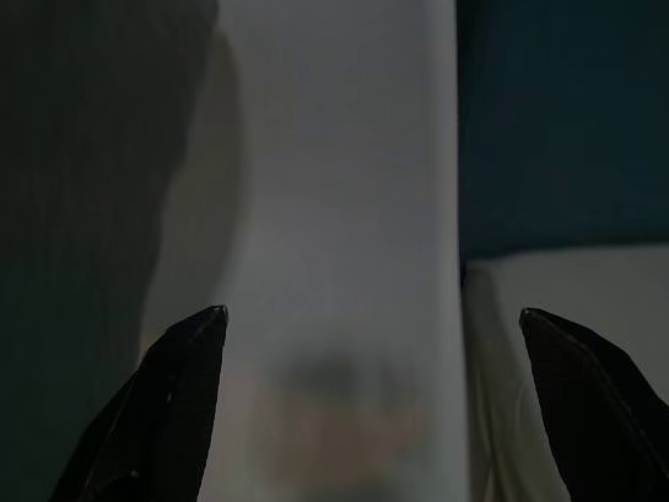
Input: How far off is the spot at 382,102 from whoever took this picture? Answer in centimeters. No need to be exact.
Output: 36 centimeters.
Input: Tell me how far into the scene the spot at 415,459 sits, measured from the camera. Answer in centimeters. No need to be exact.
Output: 36 centimeters.
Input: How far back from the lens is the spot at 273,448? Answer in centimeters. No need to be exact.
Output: 37 centimeters.
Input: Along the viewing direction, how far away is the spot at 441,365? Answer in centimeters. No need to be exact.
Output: 39 centimeters.
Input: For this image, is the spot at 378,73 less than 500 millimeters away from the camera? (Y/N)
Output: Y.
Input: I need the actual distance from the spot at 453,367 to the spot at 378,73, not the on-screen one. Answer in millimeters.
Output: 230 millimeters.
